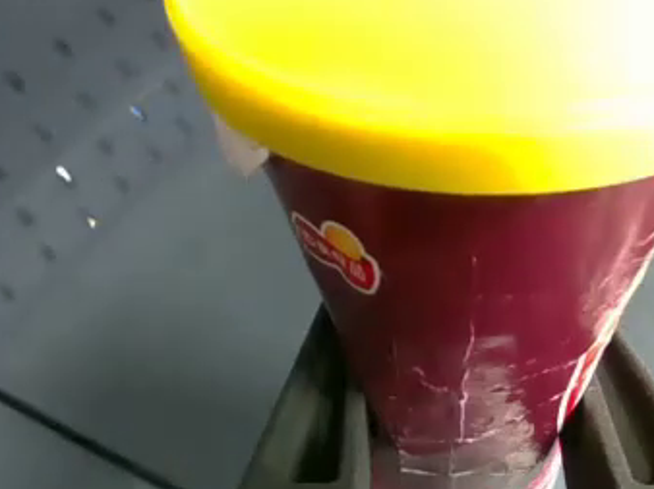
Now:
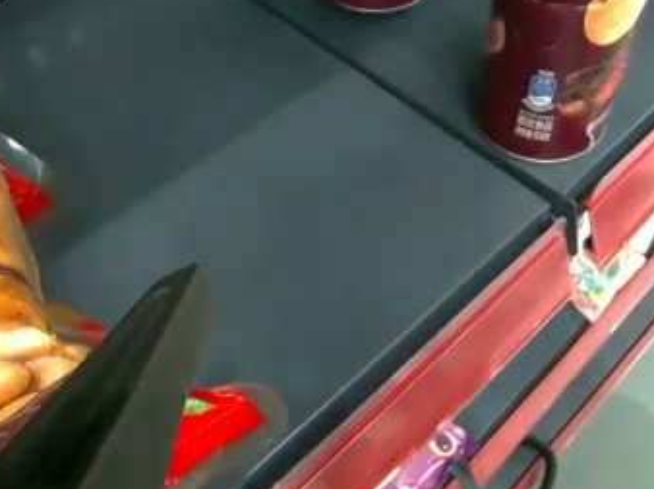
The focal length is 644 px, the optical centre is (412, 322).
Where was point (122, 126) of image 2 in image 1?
out of view
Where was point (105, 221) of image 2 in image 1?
out of view
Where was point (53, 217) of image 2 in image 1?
out of view
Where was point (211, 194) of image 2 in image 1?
out of view
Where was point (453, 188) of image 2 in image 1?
out of view
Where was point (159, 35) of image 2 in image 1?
out of view
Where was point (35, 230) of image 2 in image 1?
out of view
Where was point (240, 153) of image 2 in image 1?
out of view
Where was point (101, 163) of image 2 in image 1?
out of view
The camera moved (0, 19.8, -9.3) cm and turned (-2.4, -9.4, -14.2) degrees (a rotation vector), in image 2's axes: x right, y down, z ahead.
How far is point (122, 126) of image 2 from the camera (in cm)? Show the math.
Same point in image 1: out of view, so can't triangulate
Estimated depth ≈ 31.7 cm
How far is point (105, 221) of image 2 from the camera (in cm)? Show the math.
Same point in image 1: out of view, so can't triangulate
Estimated depth ≈ 28.6 cm
